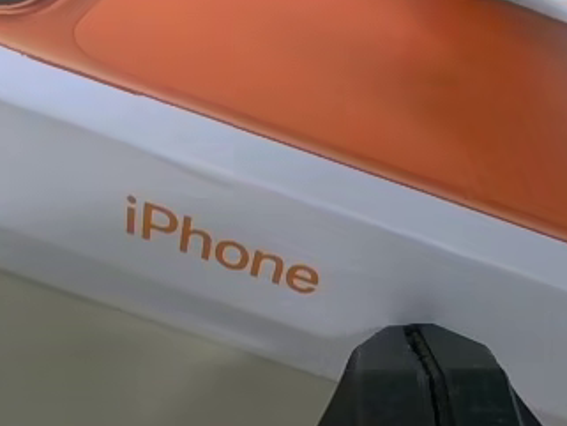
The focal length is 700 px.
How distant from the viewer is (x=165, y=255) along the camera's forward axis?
0.100m

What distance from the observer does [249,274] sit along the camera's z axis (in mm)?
98

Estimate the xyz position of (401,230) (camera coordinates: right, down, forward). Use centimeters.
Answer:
(1.5, 0.2, 8.7)

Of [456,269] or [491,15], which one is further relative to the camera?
[491,15]

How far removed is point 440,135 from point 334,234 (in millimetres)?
27

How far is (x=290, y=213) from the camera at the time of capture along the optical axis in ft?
0.291

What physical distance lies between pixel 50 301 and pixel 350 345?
0.187 ft

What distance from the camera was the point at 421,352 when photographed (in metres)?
0.079

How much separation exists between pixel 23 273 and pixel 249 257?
0.171ft

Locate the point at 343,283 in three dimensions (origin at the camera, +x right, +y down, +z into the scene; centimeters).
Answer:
(0.8, 1.0, 9.4)

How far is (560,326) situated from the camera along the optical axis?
8.8 cm

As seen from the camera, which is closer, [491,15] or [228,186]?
[228,186]

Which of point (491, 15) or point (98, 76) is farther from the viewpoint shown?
point (491, 15)

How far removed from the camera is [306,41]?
11.9 centimetres

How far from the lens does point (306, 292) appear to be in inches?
3.83

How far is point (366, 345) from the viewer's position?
0.081 metres

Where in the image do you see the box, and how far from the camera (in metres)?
(225, 214), 0.092 metres
